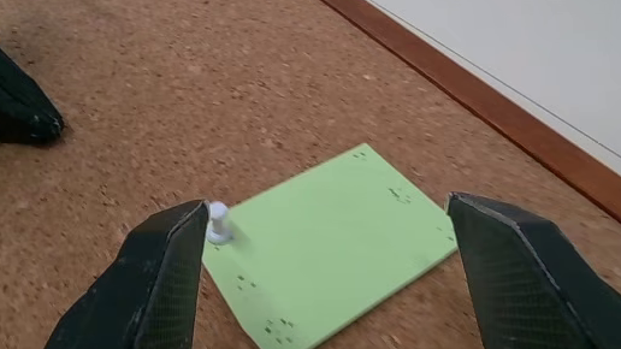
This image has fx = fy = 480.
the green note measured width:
2.0 inches
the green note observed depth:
5.8 inches
